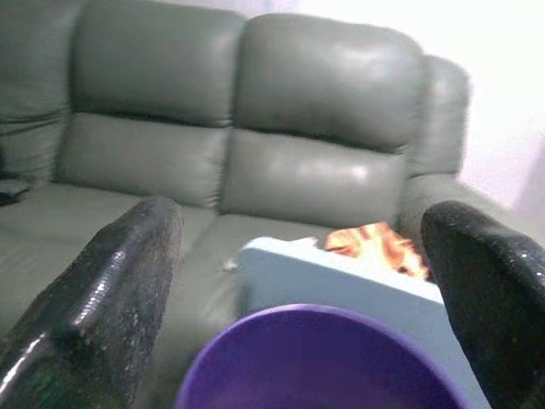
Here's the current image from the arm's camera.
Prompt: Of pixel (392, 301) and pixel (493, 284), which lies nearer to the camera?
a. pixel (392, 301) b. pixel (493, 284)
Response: b.

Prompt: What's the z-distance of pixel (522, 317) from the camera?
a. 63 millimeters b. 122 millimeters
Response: a.

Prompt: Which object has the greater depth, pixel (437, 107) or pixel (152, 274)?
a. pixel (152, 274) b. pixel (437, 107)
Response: b.

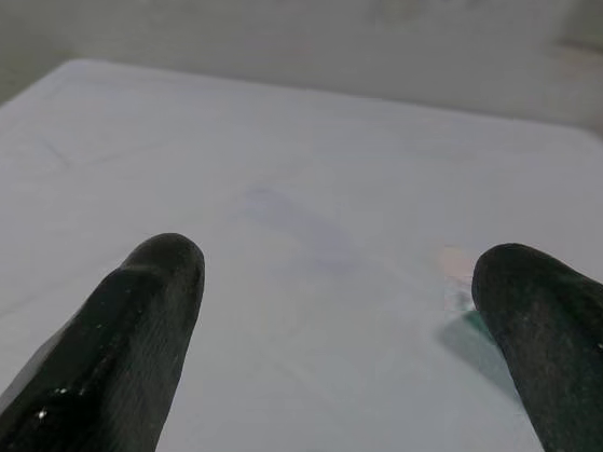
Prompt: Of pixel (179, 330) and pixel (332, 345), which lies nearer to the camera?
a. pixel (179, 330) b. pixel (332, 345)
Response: a.

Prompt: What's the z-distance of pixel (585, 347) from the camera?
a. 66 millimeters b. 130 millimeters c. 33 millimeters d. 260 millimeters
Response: a.

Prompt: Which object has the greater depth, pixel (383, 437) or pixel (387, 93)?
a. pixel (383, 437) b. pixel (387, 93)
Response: b.

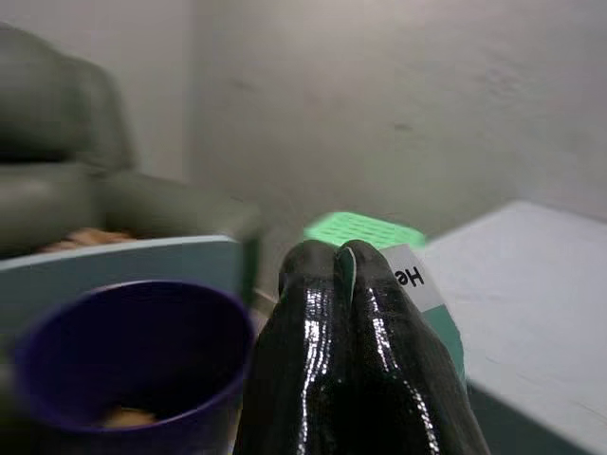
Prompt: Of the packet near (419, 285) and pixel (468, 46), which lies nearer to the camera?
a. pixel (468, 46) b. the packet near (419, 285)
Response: b.

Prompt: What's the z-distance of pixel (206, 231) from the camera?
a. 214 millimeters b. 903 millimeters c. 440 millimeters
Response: b.

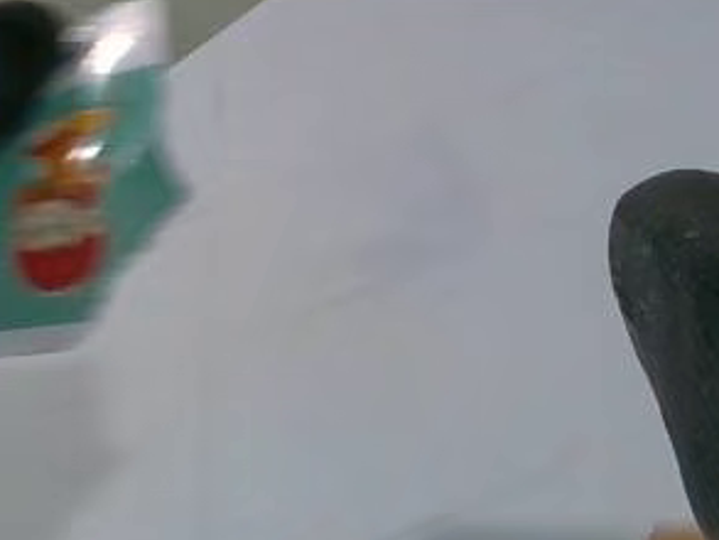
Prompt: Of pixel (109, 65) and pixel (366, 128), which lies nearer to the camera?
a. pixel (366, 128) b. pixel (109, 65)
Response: b.

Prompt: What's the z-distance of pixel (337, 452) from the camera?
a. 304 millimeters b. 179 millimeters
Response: a.

